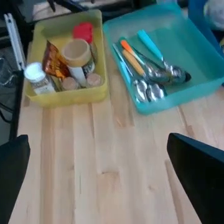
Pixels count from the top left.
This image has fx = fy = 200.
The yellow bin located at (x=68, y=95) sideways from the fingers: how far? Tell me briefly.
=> 1.8 inches to the left, more or less.
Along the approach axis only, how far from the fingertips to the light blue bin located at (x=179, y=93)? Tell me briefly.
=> Approx. 10.7 inches.
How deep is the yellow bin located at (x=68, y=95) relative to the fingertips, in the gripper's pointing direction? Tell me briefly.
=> Still 13.2 inches.
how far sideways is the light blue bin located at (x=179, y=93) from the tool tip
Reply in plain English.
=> Roughly 6.6 inches to the right for the light blue bin located at (x=179, y=93).
